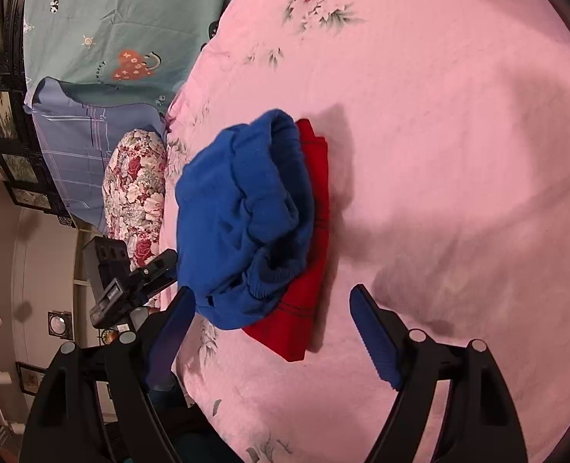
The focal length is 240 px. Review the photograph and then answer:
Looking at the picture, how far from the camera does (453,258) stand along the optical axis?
0.331 ft

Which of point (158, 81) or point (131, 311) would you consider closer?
point (131, 311)

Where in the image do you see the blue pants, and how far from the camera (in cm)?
(242, 213), 16.2 cm

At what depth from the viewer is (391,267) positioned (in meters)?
0.130

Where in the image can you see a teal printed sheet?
(115, 24)

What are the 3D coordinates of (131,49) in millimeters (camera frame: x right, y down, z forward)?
(-433, -519, 419)

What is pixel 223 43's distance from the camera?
38.3 cm

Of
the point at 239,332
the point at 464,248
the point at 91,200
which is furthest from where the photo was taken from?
the point at 91,200

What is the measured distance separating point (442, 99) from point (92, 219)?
1876 millimetres

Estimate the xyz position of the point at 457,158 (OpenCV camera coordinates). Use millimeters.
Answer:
(97, -40, 103)

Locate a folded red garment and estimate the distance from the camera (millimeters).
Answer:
(304, 283), 159 millimeters

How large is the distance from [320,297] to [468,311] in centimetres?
10.5

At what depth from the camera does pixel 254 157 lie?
0.513ft

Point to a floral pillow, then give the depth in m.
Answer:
[135,191], 0.650 m

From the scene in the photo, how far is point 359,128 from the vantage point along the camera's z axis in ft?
0.526

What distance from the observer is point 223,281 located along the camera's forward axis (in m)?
0.169

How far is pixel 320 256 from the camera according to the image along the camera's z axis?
16.2 cm

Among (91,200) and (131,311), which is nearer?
(131,311)

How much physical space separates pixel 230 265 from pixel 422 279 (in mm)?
125

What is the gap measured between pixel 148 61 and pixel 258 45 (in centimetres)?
44.9

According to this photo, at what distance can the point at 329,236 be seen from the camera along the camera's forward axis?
17.1 centimetres
